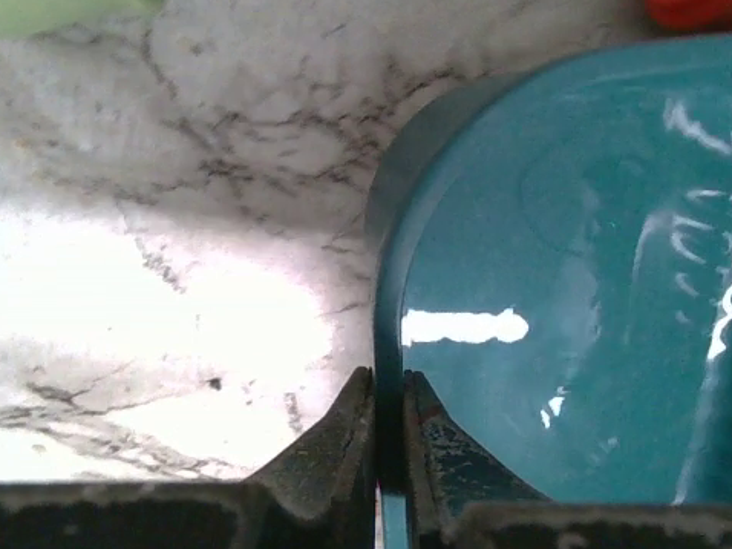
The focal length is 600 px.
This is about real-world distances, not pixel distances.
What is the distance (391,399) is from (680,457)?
176 mm

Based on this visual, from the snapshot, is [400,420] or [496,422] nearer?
[400,420]

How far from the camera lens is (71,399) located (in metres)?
0.20

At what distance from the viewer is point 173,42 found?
16.5cm

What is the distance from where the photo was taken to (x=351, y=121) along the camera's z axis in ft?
0.58

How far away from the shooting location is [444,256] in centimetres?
18.8

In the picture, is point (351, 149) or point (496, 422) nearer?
point (351, 149)

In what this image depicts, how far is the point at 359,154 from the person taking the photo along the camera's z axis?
0.598 ft

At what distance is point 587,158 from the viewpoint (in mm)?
184

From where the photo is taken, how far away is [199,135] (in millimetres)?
174

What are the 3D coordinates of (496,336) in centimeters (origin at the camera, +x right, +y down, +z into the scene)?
(4.5, 2.1, 20.4)

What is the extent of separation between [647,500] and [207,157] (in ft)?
0.72

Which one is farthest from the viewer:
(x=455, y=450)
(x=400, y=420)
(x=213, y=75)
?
(x=213, y=75)

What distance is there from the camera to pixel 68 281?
0.601 feet

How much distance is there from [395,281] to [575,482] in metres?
0.17

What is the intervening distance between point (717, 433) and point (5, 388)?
10.06 inches

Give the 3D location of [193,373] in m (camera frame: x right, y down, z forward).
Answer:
(-0.057, 0.033, 0.200)

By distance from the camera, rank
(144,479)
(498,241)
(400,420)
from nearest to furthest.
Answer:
1. (400,420)
2. (498,241)
3. (144,479)

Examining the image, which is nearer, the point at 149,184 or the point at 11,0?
the point at 11,0

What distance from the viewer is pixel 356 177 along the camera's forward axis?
0.18 meters

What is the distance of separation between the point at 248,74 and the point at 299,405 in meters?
0.11

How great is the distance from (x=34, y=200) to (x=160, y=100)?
0.150ft

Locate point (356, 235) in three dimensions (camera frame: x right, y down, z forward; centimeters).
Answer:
(-0.3, -1.2, 19.1)
